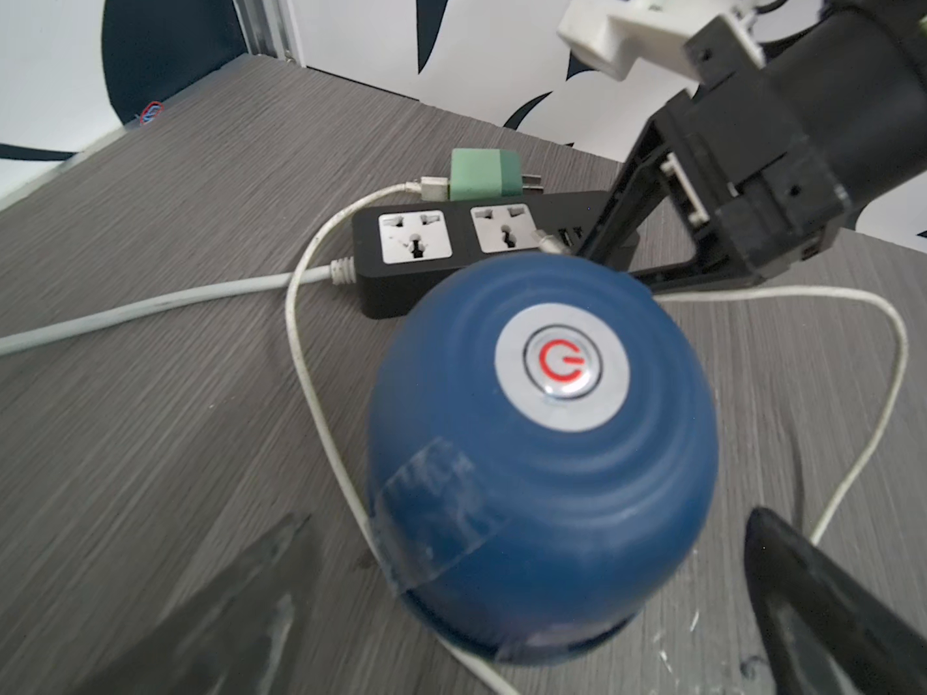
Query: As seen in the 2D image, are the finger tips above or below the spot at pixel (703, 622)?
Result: Above.
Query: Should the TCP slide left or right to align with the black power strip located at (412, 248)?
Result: left
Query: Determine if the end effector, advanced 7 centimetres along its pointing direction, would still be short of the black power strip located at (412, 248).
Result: Yep.
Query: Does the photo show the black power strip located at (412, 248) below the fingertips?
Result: Nope.
